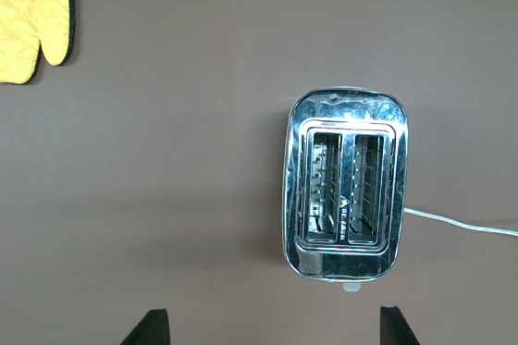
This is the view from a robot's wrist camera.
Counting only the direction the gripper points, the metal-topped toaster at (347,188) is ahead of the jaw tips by 29.8 cm.
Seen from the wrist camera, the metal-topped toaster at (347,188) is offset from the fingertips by 7.6 cm to the right.
